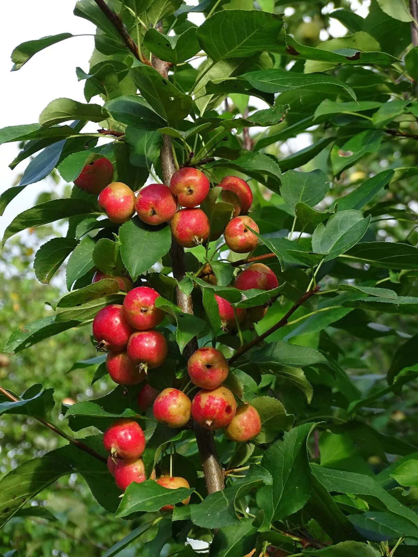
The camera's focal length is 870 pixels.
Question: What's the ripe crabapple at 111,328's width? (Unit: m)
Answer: 0.03 m

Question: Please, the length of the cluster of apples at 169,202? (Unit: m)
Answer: 0.13 m

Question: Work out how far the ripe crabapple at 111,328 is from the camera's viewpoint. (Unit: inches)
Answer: 23 in

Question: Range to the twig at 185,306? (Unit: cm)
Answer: 60 cm

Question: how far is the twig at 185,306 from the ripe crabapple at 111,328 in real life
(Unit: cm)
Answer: 6 cm

